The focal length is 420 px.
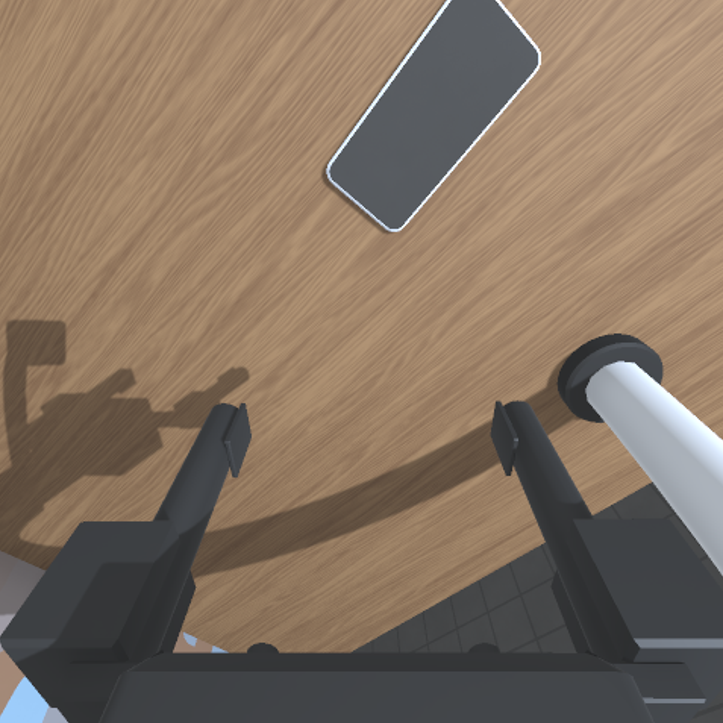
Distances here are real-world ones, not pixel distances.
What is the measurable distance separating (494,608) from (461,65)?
24.64 inches

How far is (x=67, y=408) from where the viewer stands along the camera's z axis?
41.4 centimetres

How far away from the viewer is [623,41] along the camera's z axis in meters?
0.274

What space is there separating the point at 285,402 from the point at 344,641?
436 mm

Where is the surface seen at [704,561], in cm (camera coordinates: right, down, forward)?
(36.0, 20.9, 45.0)

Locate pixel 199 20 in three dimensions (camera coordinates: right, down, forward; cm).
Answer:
(-10.5, -22.1, 26.3)

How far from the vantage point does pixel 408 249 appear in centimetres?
34.2

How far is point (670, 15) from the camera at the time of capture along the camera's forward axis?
0.879 ft

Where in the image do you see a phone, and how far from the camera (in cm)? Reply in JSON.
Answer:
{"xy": [435, 105], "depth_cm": 28.4}

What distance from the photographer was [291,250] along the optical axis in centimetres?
34.1

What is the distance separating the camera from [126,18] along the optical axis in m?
0.262

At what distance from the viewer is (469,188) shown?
0.320 meters

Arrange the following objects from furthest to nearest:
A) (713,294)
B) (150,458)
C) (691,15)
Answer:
(150,458) → (713,294) → (691,15)

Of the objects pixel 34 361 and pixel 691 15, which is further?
pixel 34 361

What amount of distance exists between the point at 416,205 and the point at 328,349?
0.486 ft

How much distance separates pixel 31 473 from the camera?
455 millimetres

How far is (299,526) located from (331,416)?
16.9 centimetres

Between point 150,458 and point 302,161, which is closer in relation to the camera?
point 302,161
